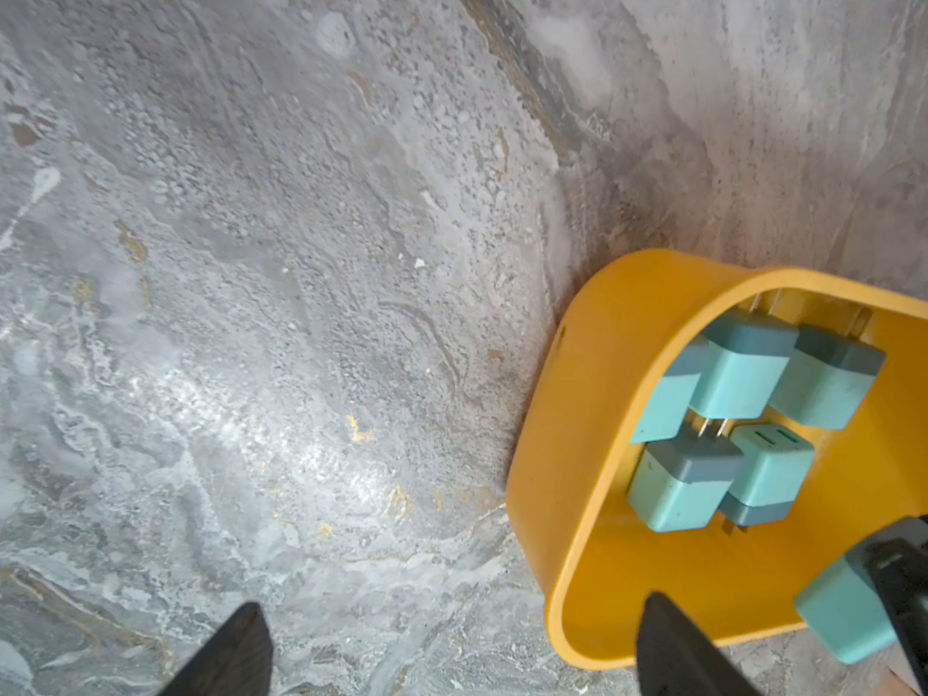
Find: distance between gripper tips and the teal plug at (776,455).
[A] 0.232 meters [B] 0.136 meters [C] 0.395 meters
[A]
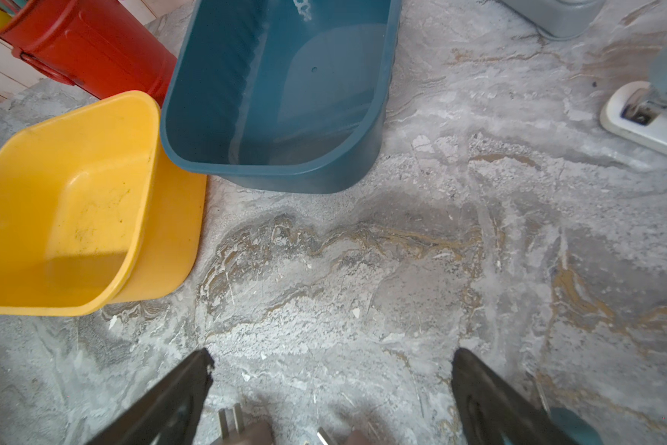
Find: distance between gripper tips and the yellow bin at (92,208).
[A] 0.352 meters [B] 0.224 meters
[A]
